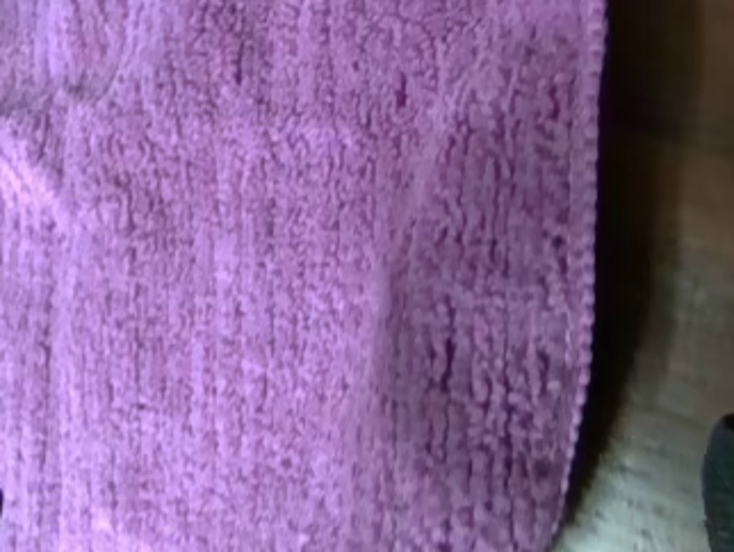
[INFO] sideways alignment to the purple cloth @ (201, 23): 1.1 inches to the left
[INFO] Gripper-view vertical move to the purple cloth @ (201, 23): up
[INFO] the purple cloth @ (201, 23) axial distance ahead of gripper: 3.5 inches
